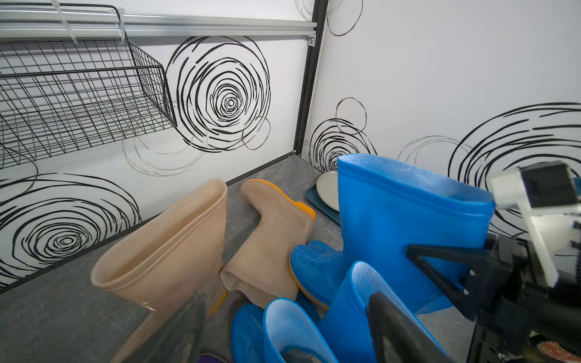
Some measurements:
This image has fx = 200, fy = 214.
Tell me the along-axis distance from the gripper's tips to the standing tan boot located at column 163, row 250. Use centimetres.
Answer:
10.9 cm
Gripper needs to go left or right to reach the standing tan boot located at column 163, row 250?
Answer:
left
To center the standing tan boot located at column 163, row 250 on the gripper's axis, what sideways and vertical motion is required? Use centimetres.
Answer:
left: 14.1 cm, then down: 7.8 cm
